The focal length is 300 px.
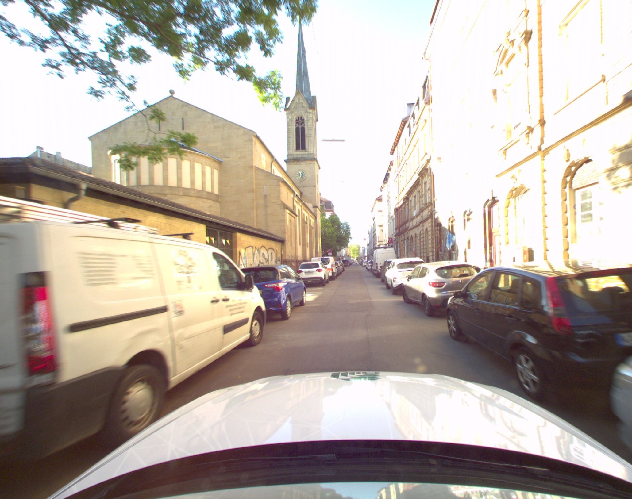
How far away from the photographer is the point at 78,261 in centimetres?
254

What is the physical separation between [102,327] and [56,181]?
6.53 metres

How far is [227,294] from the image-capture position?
15.6ft

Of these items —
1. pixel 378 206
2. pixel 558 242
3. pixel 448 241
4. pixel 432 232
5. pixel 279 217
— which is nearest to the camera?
pixel 558 242

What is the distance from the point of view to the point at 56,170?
23.0 ft

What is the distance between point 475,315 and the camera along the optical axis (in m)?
4.25

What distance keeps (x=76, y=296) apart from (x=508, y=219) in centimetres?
1218

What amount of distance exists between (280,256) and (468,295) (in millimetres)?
22760

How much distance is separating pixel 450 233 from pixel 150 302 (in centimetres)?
1765

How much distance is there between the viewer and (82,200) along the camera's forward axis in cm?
795

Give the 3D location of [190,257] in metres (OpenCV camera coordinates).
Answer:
(-1.57, 0.10, 4.02)

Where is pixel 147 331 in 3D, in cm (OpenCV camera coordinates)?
(-157, 77, 302)

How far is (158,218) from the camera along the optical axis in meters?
10.7

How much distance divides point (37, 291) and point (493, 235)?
14076mm

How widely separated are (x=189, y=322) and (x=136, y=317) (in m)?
0.85

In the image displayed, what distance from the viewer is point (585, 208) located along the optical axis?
7418 mm

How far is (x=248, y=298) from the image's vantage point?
5.49 m

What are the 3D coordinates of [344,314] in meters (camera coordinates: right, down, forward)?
(0.85, 1.82, 8.33)

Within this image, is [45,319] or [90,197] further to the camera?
[90,197]

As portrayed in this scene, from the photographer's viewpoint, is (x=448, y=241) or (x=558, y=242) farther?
(x=448, y=241)

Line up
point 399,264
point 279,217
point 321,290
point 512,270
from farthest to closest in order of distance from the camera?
point 279,217 → point 321,290 → point 399,264 → point 512,270

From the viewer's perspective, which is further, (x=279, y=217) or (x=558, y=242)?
(x=279, y=217)

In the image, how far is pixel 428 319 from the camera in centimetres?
727
